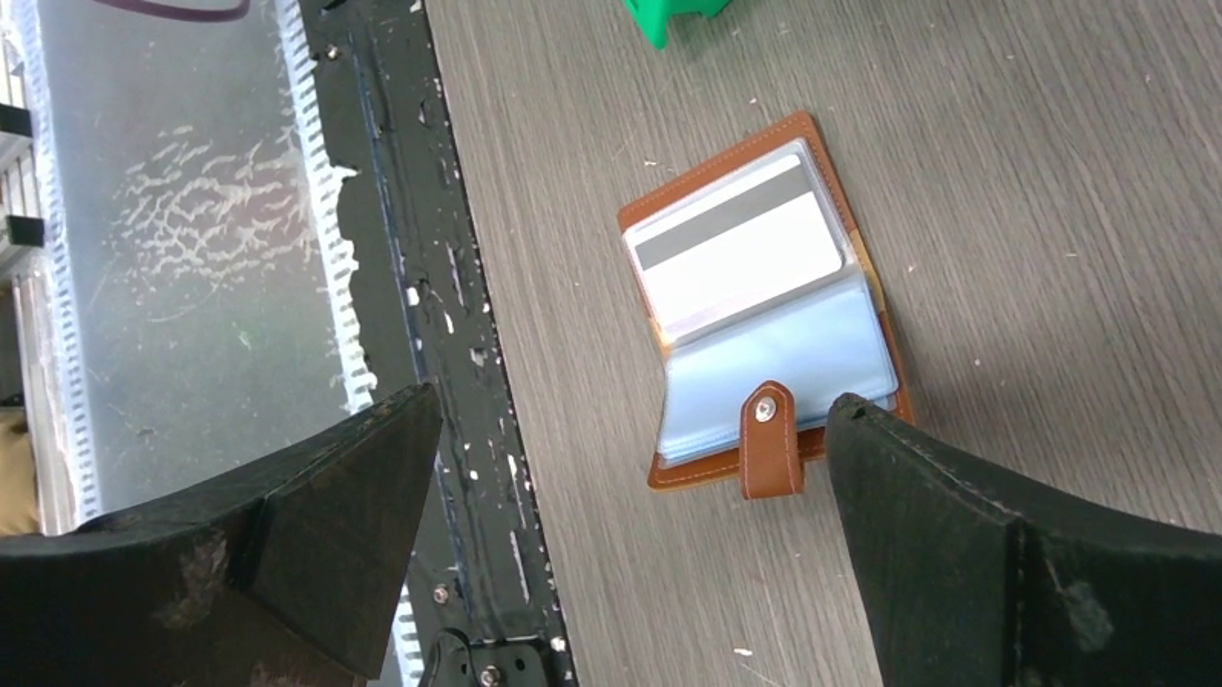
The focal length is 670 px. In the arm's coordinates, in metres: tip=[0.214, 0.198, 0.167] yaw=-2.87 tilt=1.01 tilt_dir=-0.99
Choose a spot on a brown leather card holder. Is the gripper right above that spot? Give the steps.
Brown leather card holder: at (773, 453)
Spot straight below the gripper: (756, 391)
Error right in the picture ≈ 0.008 m
Error up in the picture ≈ -0.021 m
Picture right, in the arm's axes = (cos(yaw), sin(yaw)) = (cos(-2.87), sin(-2.87)) = (-0.963, -0.268)
Picture up, in the arm's axes = (-sin(yaw), cos(yaw)) = (0.268, -0.963)
Move = error right * picture right + error up * picture up = 0.008 * (-0.963, -0.268) + (-0.021) * (0.268, -0.963) = (-0.013, 0.018) m
New position = tip + move = (0.214, 0.198) + (-0.013, 0.018) = (0.201, 0.216) m
Length of the move = sqrt((-0.013)^2 + 0.018^2) = 0.022 m
Lined up (within 0.02 m)? 0.022 >= 0.02, so no
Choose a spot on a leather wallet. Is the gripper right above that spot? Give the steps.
Leather wallet: at (742, 238)
Spot straight below the gripper: (756, 391)
Error right in the picture ≈ -0.017 m
Error up in the picture ≈ 0.065 m
Picture right, in the arm's axes = (cos(yaw), sin(yaw)) = (cos(-2.87), sin(-2.87)) = (-0.963, -0.268)
Picture up, in the arm's axes = (-sin(yaw), cos(yaw)) = (0.268, -0.963)
Move = error right * picture right + error up * picture up = -0.017 * (-0.963, -0.268) + 0.065 * (0.268, -0.963) = (0.034, -0.058) m
New position = tip + move = (0.214, 0.198) + (0.034, -0.058) = (0.248, 0.140) m
Length of the move = sqrt(0.034^2 + (-0.058)^2) = 0.067 m
Lined up (within 0.02 m)? 0.067 >= 0.02, so no
